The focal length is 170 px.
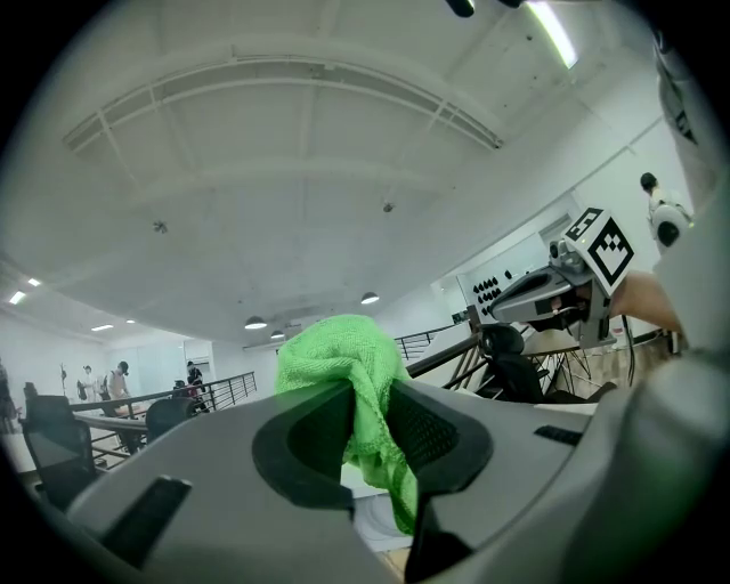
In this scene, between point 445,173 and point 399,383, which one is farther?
point 445,173

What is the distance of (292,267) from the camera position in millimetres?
3827

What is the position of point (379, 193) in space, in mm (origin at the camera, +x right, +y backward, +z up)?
(220, -2808, 1767)

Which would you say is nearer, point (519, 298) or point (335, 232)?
point (519, 298)

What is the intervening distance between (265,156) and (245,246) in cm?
174.1

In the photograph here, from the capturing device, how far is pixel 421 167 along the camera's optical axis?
249.7 centimetres

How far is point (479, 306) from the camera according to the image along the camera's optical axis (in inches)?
187.35

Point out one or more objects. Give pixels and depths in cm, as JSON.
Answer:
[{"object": "cloth", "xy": [355, 376], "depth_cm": 9.7}]

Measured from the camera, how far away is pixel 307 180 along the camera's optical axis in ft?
7.350

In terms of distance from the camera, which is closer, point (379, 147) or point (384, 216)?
point (379, 147)

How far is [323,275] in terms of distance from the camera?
176.78 inches

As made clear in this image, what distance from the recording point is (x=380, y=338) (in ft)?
0.359

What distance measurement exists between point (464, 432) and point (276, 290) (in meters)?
4.997

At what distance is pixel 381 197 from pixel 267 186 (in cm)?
191.1

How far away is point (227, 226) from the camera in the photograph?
2.331 m

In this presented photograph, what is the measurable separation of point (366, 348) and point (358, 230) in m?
3.616

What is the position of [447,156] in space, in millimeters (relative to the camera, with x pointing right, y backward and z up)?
(1397, -2363, 2354)

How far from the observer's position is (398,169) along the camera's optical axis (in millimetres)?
2465
